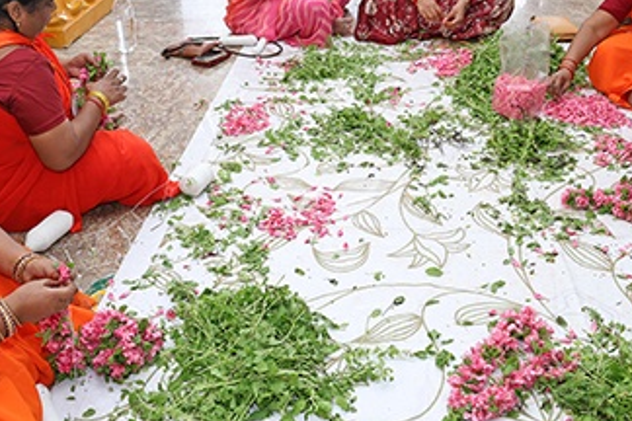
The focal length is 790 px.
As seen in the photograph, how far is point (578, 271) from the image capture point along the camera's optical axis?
2.55 m

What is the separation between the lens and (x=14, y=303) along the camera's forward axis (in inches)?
71.3

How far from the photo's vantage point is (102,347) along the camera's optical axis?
2167 millimetres

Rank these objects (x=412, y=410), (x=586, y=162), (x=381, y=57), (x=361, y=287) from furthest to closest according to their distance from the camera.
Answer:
(x=381, y=57) → (x=586, y=162) → (x=361, y=287) → (x=412, y=410)

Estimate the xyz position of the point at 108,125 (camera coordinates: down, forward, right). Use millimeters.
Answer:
(-393, 3645, -962)

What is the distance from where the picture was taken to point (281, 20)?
14.9 ft

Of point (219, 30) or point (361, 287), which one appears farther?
point (219, 30)

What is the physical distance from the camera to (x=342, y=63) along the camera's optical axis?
13.8ft

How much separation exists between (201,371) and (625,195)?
169cm

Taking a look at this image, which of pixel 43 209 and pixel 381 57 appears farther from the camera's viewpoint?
pixel 381 57

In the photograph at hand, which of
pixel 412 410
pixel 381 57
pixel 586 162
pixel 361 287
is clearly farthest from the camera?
pixel 381 57

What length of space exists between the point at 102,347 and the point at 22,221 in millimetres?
912

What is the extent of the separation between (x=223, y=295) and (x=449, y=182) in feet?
3.74

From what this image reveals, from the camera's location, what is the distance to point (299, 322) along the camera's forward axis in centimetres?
229

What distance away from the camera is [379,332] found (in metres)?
2.32

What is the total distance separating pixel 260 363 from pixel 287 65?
249 cm

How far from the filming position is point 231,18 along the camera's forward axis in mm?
4690

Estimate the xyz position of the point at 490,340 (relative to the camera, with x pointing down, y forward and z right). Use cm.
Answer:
(36, 221, 48)

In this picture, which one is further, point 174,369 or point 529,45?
point 529,45

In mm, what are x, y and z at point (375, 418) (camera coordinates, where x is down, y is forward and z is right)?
(527, 2029, 151)

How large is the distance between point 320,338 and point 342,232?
0.62 metres

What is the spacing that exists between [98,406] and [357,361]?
702mm

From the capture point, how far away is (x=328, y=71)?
13.4ft
